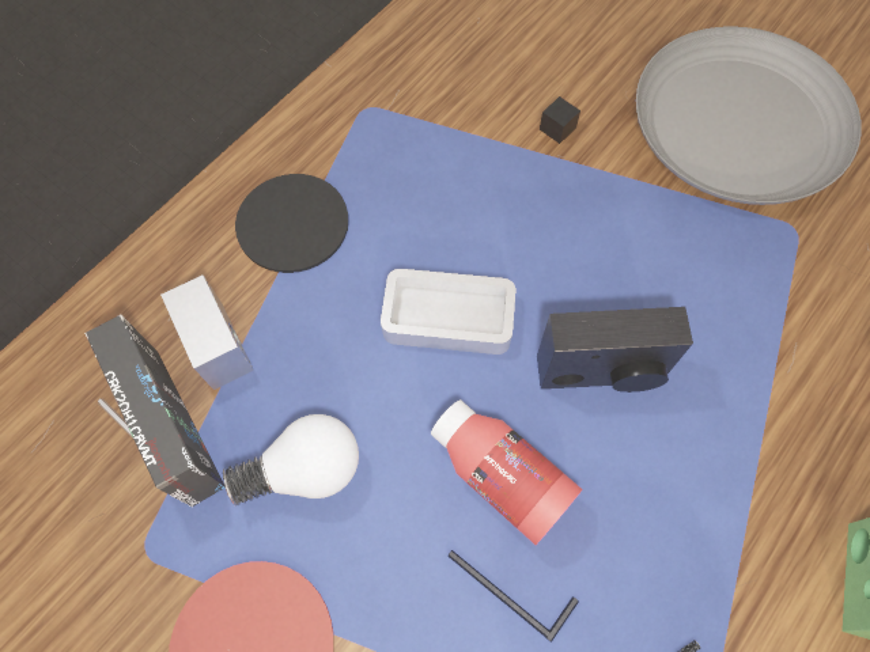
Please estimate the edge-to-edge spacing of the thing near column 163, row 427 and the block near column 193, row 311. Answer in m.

0.02

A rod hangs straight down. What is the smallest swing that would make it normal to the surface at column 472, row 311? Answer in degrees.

0

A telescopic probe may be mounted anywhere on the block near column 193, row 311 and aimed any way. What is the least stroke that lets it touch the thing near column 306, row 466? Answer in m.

0.06

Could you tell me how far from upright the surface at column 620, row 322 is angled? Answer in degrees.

90

